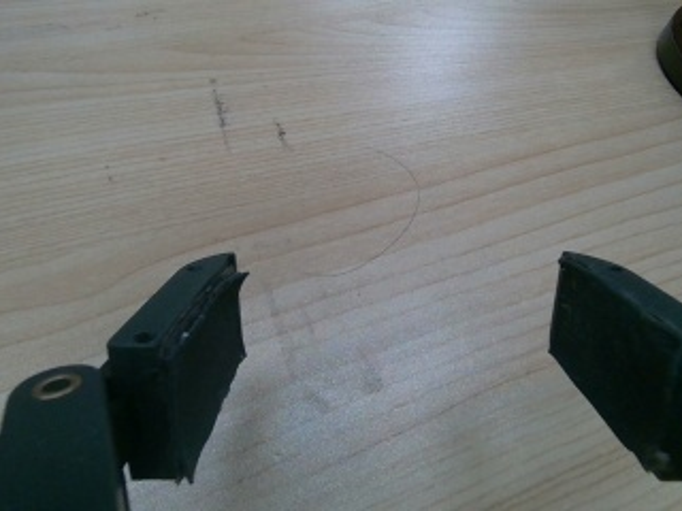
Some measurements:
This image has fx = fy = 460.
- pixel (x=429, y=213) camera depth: 6.5 inches
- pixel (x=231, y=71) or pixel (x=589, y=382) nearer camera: pixel (x=589, y=382)
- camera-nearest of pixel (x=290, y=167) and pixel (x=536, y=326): pixel (x=536, y=326)
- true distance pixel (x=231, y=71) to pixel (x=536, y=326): 6.2 inches
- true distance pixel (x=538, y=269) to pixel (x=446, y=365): 1.9 inches
